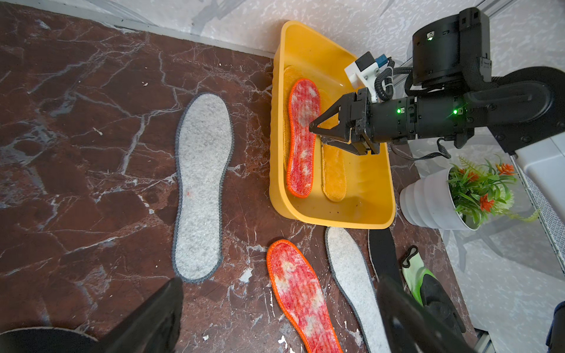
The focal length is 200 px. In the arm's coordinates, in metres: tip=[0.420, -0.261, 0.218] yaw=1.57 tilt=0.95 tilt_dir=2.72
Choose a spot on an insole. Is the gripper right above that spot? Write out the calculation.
Insole: at (295, 282)
Where the gripper would land: (207, 268)
Gap right in the image ≈ 0.131 m
Gap up in the image ≈ -0.022 m
Image right, in the arm's axes = (cos(yaw), sin(yaw)) = (cos(1.57), sin(1.57)) = (0.001, 1.000)
Image up, in the arm's axes = (-sin(yaw), cos(yaw)) = (-1.000, 0.001)
Move = gap right · image right + gap up · image up = 0.131 · (0.001, 1.000) + (-0.022) · (-1.000, 0.001) = (0.022, 0.131) m
Target = tip + move = (0.420, -0.261) + (0.022, 0.131) = (0.442, -0.130) m
Distance to move = √(0.022² + 0.131²) = 0.133 m
Lined up (within 0.02 m)? 0.133 ≥ 0.02, so no
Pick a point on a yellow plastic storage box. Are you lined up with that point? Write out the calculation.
Yellow plastic storage box: at (307, 50)
Where the gripper would land: (207, 268)
Gap right in the image ≈ 0.144 m
Gap up in the image ≈ 0.392 m
Image right, in the arm's axes = (cos(yaw), sin(yaw)) = (cos(1.57), sin(1.57)) = (0.001, 1.000)
Image up, in the arm's axes = (-sin(yaw), cos(yaw)) = (-1.000, 0.001)
Move = gap right · image right + gap up · image up = 0.144 · (0.001, 1.000) + 0.392 · (-1.000, 0.001) = (-0.392, 0.144) m
Target = tip + move = (0.420, -0.261) + (-0.392, 0.144) = (0.028, -0.117) m
Distance to move = √((-0.392)² + 0.144²) = 0.418 m
Lined up (within 0.02 m)? 0.418 ≥ 0.02, so no
